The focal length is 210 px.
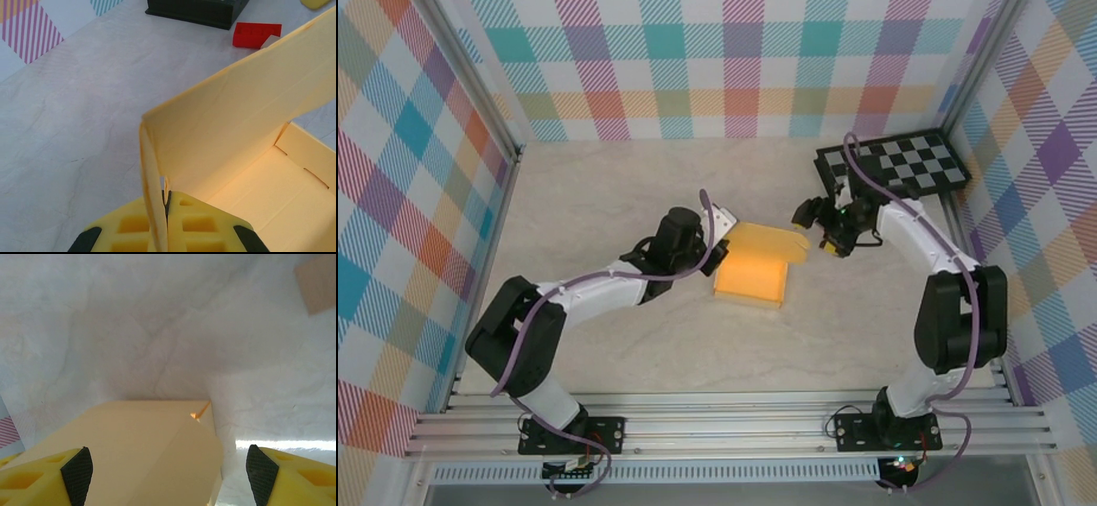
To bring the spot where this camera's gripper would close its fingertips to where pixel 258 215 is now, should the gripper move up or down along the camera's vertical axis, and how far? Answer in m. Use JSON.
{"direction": "down", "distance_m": 0.049}

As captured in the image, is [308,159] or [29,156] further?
[29,156]

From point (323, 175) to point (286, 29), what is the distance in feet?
0.80

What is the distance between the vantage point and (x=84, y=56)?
379mm

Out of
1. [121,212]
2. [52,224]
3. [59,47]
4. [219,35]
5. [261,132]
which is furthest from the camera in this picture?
[59,47]

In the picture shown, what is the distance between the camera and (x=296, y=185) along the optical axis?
0.20 meters

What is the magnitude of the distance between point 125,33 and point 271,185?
355 mm

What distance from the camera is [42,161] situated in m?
0.27

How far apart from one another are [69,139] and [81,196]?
0.285ft

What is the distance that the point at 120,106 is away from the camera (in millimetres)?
300

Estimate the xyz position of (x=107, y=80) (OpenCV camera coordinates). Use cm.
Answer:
(-9.3, -7.5, 33.3)

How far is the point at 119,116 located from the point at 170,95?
7.7cm

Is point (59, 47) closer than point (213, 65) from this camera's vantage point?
No

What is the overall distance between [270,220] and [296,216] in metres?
0.02

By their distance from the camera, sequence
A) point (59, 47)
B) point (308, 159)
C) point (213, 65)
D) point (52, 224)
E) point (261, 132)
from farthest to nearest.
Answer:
point (59, 47), point (213, 65), point (52, 224), point (308, 159), point (261, 132)

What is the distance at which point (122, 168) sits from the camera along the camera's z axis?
0.25 meters

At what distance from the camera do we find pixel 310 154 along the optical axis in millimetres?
197

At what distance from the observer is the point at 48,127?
0.997ft

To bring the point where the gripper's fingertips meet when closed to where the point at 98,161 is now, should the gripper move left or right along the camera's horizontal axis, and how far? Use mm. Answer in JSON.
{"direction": "left", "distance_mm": 85}

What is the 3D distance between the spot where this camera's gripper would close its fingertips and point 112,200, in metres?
0.16

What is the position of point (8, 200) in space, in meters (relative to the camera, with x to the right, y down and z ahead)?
(-0.193, 0.091, 0.252)

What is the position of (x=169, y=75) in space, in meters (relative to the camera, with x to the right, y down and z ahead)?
(0.007, -0.079, 0.316)

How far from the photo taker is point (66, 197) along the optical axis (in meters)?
0.24

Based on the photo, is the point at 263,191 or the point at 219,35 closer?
the point at 263,191

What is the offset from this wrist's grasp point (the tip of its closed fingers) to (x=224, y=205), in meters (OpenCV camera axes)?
(0.058, 0.043, 0.109)

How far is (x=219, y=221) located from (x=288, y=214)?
6.64 inches

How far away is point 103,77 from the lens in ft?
1.12
